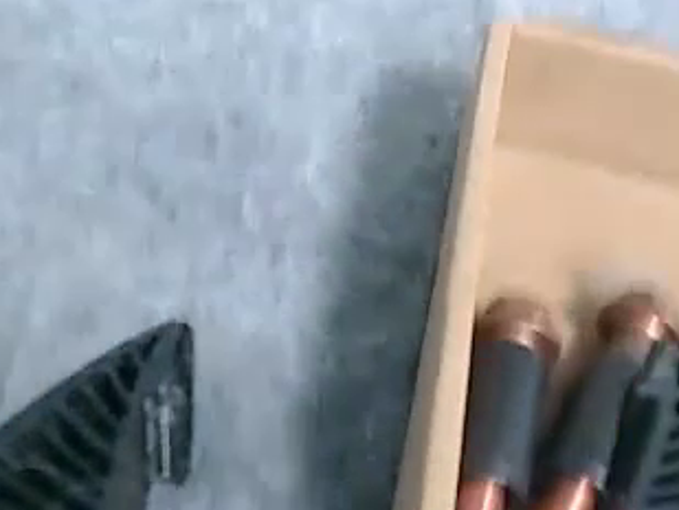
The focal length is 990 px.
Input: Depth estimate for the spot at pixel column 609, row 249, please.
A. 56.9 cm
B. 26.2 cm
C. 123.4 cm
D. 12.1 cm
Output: B
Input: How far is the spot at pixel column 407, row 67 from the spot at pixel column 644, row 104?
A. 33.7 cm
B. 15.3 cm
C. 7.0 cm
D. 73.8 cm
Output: C
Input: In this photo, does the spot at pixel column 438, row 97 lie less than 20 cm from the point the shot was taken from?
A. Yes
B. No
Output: B
